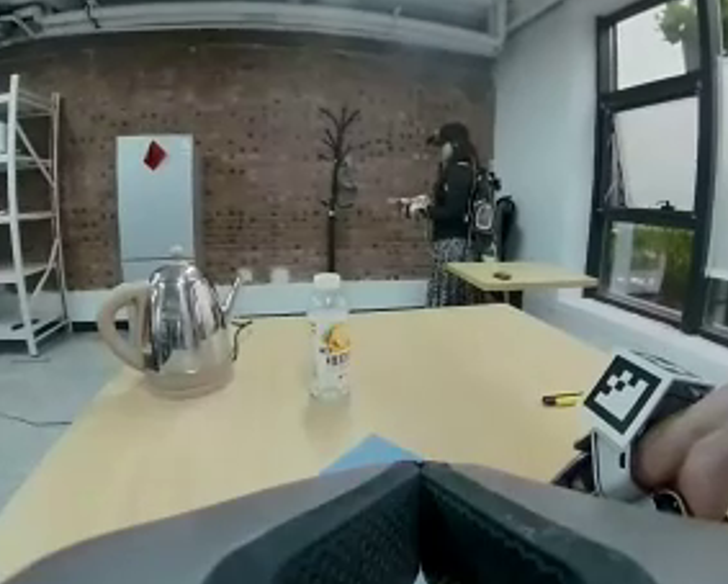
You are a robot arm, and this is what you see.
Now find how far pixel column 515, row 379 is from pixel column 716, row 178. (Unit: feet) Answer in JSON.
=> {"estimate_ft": 6.9}
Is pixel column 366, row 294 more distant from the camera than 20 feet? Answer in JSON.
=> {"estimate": false}
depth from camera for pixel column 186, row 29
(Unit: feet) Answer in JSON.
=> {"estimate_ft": 8.9}
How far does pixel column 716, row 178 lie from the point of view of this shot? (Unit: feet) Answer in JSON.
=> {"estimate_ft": 5.3}
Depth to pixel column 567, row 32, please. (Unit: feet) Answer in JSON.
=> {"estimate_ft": 7.4}
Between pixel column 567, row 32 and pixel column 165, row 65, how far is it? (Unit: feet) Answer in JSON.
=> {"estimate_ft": 10.3}
